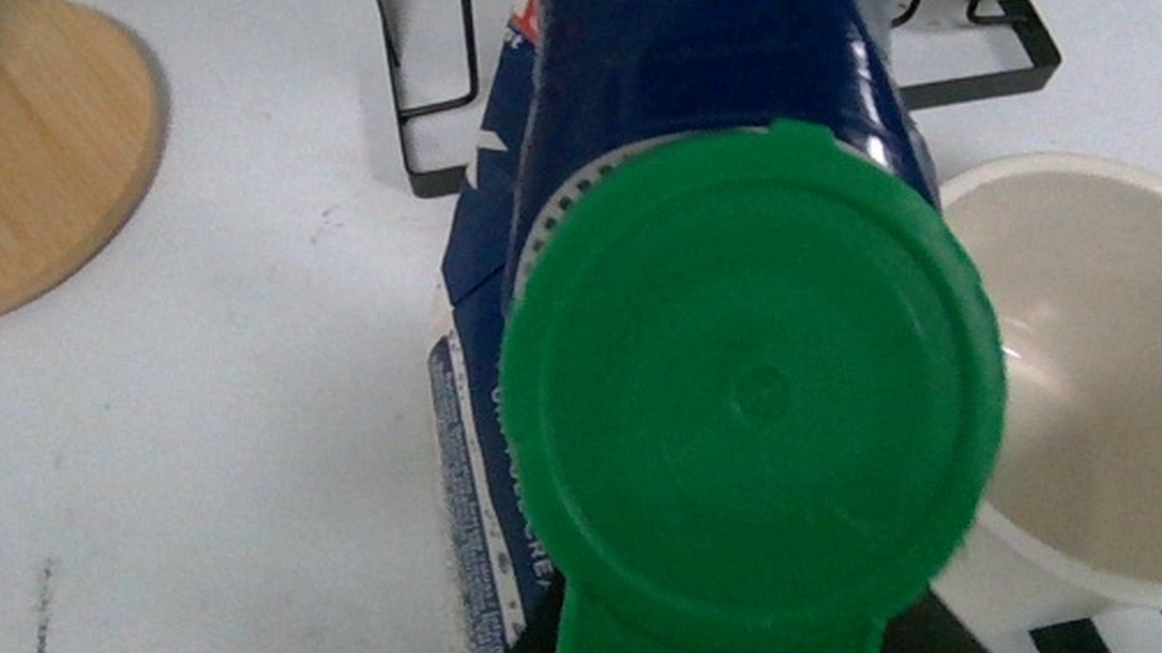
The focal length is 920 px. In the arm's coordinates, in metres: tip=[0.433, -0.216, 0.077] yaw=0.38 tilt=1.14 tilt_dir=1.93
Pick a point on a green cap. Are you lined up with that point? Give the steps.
Green cap: pixel (757, 418)
Spot straight below the gripper: (689, 416)
Offset right in the picture: about -0.002 m
Offset up in the picture: about -0.019 m
Picture right, in the arm's axes = (cos(yaw), sin(yaw)) = (cos(0.38), sin(0.38)) = (0.929, 0.371)
Picture up, in the arm's axes = (-sin(yaw), cos(yaw)) = (-0.371, 0.929)
Move = offset right * picture right + offset up * picture up = -0.002 * (0.929, 0.371) + (-0.019) * (-0.371, 0.929) = (0.005, -0.018) m
Goal = tip + move = (0.433, -0.216) + (0.005, -0.018) = (0.438, -0.234) m
Length of the move = sqrt(0.005^2 + (-0.018)^2) = 0.019 m
Lined up (within 0.02 m)? 0.019 < 0.02, so yes
